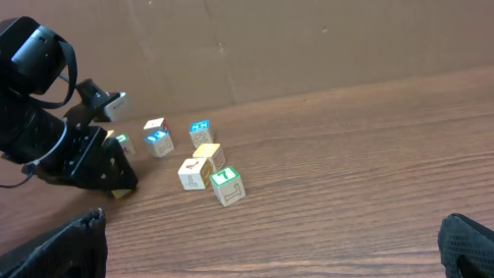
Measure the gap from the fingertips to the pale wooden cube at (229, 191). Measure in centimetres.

Around 30cm

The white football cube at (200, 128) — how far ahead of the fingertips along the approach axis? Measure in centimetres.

Around 38cm

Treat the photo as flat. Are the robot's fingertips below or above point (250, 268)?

Above

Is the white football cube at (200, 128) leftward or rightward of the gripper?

Left

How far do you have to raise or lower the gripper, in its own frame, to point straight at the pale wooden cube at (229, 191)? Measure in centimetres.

Down by 18cm

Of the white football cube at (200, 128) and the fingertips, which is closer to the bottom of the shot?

The fingertips

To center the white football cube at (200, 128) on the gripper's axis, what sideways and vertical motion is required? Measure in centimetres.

Left by 13cm / down by 17cm

